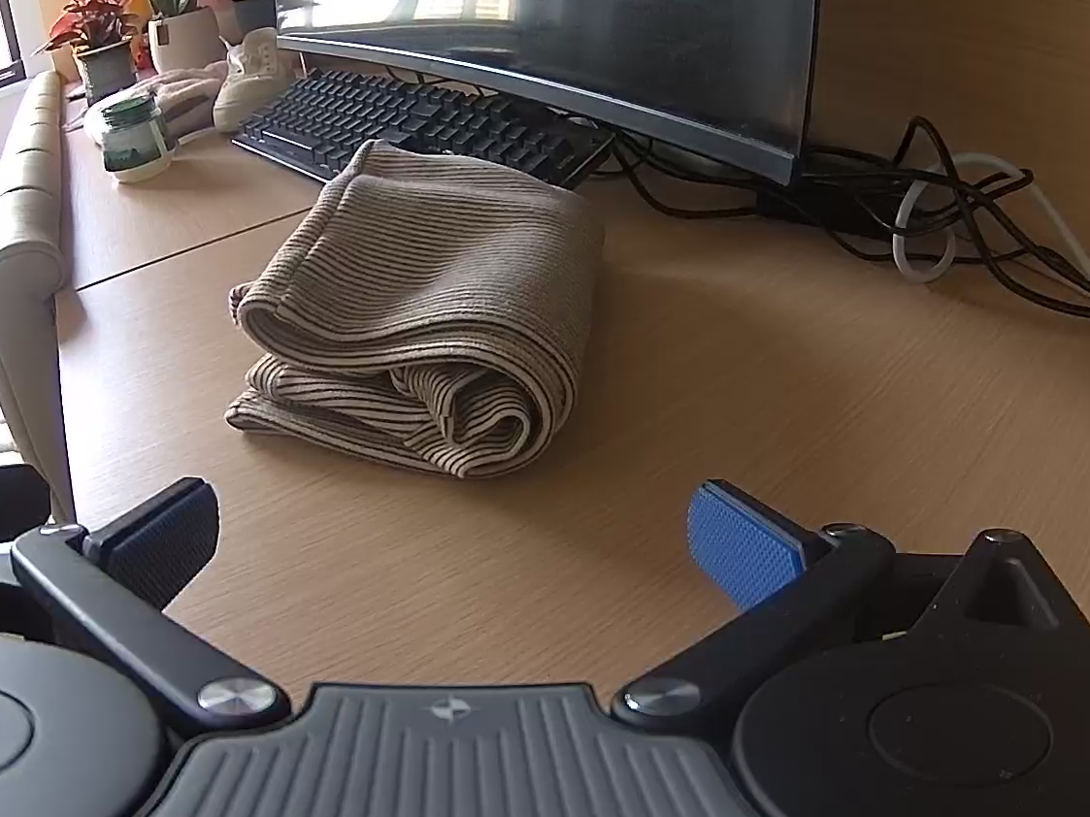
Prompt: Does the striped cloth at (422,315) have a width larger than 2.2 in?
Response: Yes

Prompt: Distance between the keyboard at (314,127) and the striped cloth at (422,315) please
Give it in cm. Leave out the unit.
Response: 43.0

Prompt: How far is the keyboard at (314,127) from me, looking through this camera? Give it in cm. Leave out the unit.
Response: 65.9

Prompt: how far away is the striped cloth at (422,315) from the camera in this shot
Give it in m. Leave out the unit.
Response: 0.287

